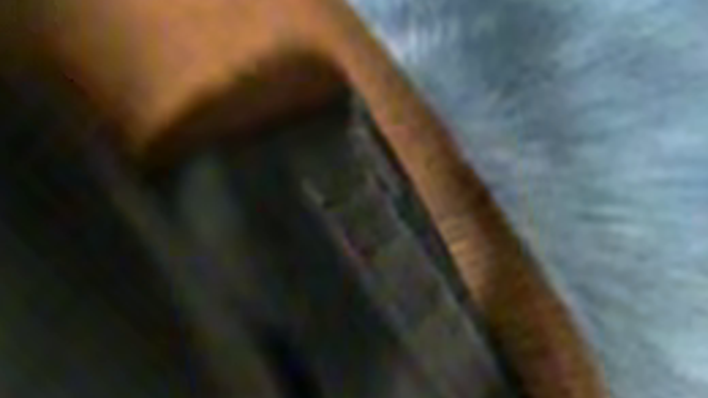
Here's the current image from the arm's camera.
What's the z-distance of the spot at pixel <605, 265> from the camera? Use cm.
approx. 9.0 centimeters
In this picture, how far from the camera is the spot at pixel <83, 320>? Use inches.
approx. 5.7 inches
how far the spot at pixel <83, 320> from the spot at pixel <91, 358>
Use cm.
approx. 0.7 centimeters
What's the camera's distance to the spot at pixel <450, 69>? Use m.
approx. 0.098 meters
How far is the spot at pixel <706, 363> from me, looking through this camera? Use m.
approx. 0.088 meters
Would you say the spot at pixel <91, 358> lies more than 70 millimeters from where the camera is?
yes
